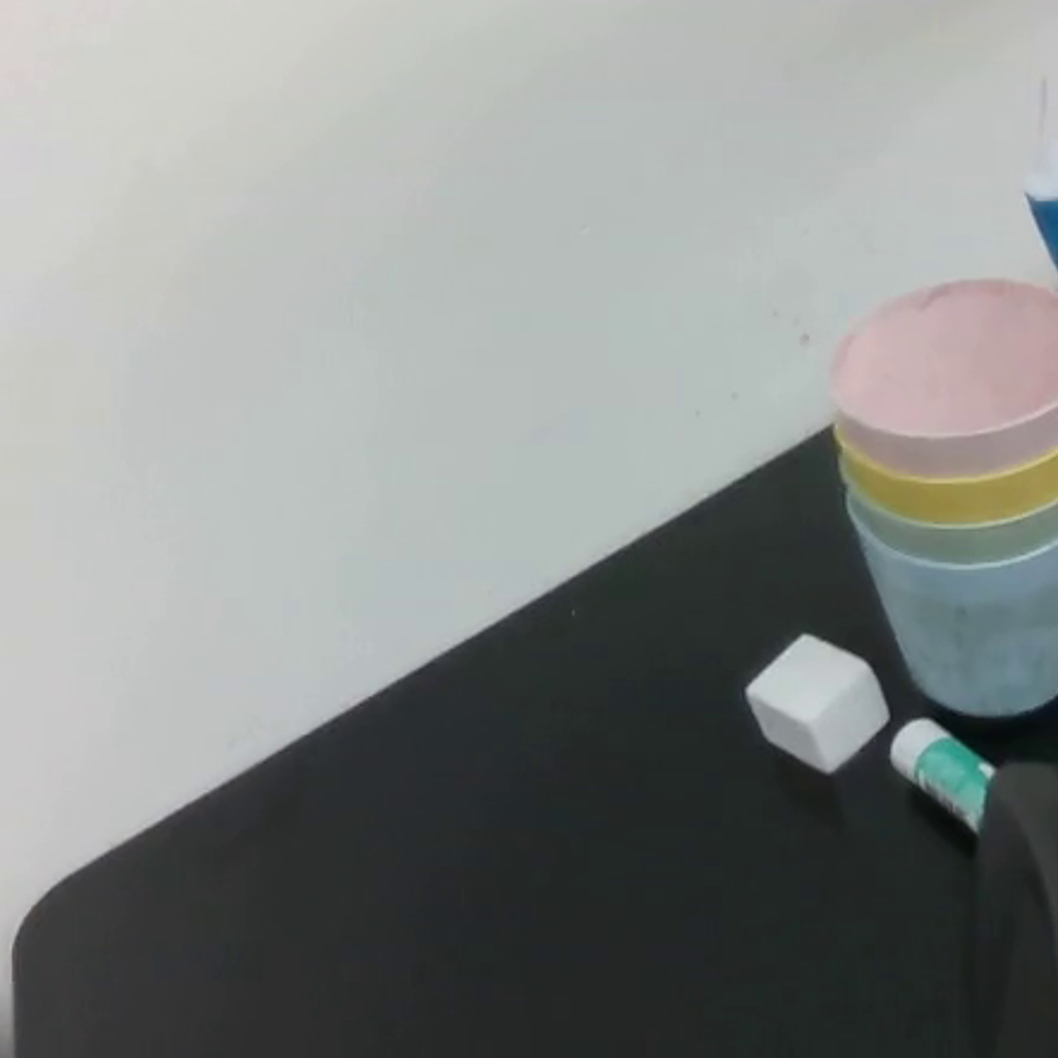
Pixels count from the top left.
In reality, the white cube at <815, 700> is 47 mm wide.
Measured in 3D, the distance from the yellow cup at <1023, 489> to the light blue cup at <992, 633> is 71 mm.
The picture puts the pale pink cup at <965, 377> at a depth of 444 mm.
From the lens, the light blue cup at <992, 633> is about 485 mm away.
